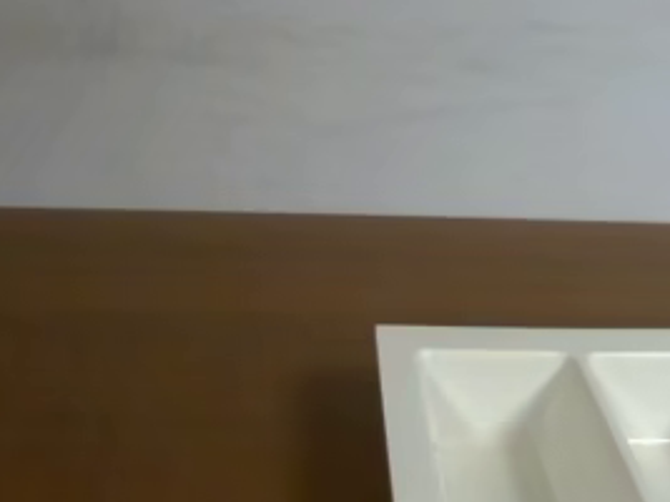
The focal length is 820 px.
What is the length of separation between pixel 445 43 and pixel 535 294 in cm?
18.8

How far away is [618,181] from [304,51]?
252 millimetres

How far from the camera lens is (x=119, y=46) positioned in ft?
1.878

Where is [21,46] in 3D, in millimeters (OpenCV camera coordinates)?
(-212, -137, 572)

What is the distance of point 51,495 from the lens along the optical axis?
0.342 metres

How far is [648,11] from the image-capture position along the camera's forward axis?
0.565 m

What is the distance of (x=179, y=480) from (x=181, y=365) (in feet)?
0.299

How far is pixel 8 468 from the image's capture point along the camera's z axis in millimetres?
356

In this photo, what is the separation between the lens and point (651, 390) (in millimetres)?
374

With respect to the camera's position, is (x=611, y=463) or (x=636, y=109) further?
(x=636, y=109)

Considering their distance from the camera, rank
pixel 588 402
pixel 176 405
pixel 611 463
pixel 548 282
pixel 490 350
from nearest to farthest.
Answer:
pixel 611 463
pixel 588 402
pixel 490 350
pixel 176 405
pixel 548 282

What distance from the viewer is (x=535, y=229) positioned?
0.601m

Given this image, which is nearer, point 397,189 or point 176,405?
point 176,405

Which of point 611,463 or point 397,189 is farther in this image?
point 397,189

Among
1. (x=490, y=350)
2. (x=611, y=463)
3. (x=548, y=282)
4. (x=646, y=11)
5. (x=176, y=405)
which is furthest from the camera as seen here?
(x=646, y=11)

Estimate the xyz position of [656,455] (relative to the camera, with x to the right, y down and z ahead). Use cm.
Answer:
(15.2, 9.7, 37.3)

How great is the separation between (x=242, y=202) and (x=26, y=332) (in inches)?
8.14

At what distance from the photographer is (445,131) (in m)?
0.597

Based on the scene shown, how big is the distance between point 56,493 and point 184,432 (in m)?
0.063

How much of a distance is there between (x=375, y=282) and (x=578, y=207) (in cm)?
19.7

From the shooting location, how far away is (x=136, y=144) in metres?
0.599

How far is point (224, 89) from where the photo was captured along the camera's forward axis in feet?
1.917

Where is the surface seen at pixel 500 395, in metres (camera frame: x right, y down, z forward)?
(0.077, 0.068, 0.374)
